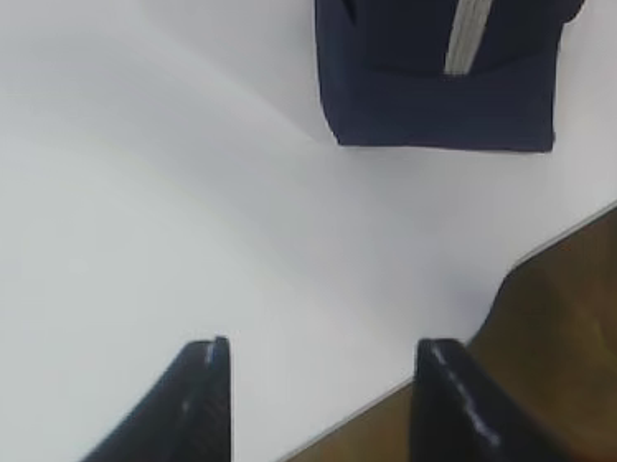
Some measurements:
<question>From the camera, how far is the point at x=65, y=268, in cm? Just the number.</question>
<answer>48.6</answer>
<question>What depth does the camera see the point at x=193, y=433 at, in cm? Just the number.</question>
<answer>9.1</answer>
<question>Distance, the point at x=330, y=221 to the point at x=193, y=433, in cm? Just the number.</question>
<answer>40.2</answer>
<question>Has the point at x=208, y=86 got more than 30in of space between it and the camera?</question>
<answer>no</answer>
